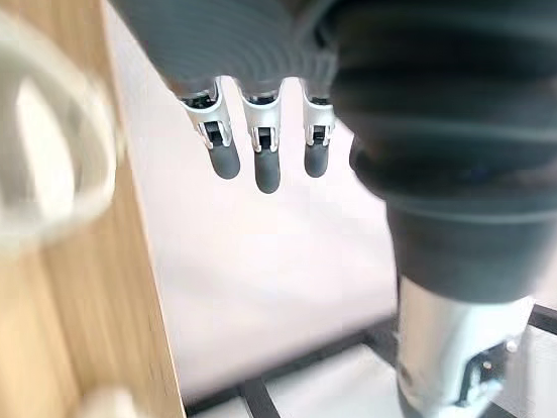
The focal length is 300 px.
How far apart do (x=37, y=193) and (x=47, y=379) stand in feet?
0.429

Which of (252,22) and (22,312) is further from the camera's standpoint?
(22,312)

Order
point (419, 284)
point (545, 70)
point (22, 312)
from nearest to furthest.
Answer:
point (545, 70)
point (419, 284)
point (22, 312)

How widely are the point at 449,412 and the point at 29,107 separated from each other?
0.280m

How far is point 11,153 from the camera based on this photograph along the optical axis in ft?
0.682

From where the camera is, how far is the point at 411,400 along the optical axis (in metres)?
0.082

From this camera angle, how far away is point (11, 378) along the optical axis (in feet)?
0.561

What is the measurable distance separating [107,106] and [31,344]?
0.566ft

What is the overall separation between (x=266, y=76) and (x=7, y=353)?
0.215 meters

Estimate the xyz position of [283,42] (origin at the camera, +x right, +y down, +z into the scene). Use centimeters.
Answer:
(0.1, -3.3, 6.3)

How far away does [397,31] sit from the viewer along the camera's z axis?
48mm

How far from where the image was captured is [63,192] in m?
0.221

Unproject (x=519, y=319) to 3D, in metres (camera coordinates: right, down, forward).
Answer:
(0.053, 0.024, 0.064)

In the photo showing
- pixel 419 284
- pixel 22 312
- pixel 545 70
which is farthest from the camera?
pixel 22 312

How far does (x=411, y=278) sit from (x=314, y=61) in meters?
0.054

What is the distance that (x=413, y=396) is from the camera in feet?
0.266

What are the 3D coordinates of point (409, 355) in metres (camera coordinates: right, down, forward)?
(0.035, 0.039, 0.078)

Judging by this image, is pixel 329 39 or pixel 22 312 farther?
pixel 22 312

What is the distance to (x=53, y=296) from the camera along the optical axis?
0.729ft

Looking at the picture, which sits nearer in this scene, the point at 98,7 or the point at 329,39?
the point at 329,39

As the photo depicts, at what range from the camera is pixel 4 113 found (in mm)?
207

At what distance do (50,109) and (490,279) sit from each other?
268 mm

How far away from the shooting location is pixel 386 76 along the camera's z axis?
52 mm
